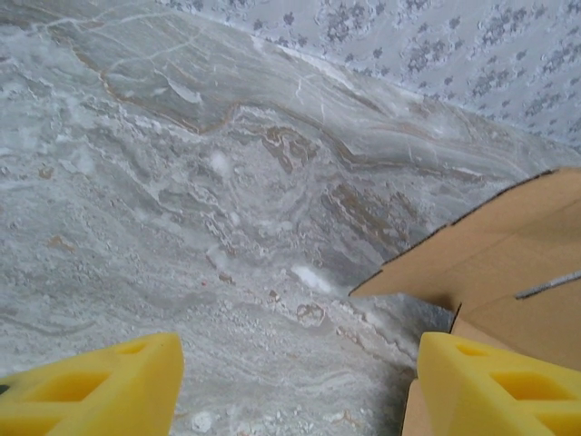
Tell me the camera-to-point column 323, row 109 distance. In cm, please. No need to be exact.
35 cm

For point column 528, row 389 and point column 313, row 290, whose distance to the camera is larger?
point column 313, row 290

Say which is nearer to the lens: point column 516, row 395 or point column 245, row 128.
point column 516, row 395

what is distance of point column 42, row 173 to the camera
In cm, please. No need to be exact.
21 cm

